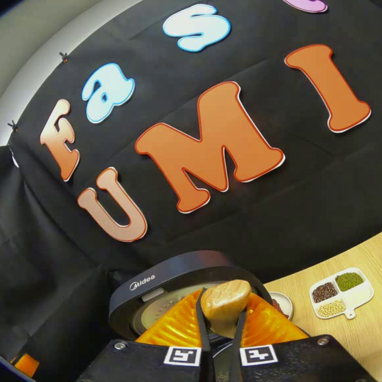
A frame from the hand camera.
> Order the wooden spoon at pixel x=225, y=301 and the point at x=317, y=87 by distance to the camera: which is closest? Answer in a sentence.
Of the two, the wooden spoon at pixel x=225, y=301 and the point at x=317, y=87, the one nearest the camera is the wooden spoon at pixel x=225, y=301.
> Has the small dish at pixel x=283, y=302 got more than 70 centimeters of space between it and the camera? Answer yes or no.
No.
